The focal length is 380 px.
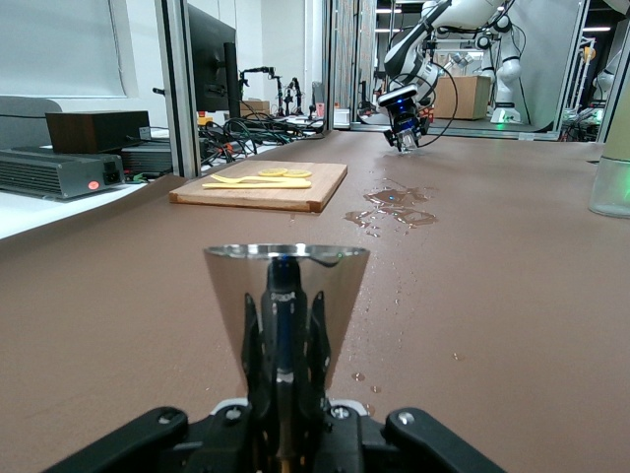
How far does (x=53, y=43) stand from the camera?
239.9 centimetres

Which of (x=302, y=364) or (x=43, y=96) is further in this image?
(x=43, y=96)

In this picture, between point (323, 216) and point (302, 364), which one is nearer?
point (302, 364)

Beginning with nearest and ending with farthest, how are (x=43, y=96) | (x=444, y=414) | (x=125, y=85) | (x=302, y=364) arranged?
(x=302, y=364) → (x=444, y=414) → (x=43, y=96) → (x=125, y=85)

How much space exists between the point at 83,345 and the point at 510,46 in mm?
3067

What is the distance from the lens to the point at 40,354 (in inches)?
9.72

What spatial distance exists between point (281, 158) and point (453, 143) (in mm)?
779

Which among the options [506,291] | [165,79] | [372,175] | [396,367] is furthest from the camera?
[372,175]

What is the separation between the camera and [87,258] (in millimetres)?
390

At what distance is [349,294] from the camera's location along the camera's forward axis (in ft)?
0.378

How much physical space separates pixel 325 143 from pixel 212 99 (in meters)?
0.430

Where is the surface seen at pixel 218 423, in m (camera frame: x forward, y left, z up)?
(0.112, 0.030, -0.054)

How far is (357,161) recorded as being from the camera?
1.004m

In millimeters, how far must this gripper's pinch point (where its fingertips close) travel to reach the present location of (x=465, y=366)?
133

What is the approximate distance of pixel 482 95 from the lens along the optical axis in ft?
9.617

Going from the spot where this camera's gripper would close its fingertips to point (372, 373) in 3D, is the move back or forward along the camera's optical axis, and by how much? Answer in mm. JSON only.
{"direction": "forward", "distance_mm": 72}

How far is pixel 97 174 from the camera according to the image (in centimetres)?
64.7

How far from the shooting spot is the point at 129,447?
0.327 feet

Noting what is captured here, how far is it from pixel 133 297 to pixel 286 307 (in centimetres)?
26.2

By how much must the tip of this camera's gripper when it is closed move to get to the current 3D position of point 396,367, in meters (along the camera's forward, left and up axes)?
(0.079, -0.060, -0.018)

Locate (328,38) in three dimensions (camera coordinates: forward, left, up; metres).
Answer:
(1.652, -0.043, 0.877)

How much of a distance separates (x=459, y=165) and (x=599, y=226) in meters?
0.495

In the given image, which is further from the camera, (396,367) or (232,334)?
(396,367)

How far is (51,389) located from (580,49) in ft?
8.435

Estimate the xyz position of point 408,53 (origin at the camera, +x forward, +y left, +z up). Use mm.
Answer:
(1160, -274, 571)

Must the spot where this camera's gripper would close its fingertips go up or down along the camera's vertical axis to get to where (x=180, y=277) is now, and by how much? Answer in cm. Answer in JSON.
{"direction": "up", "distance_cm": 2.8}

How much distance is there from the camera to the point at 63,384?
0.222m
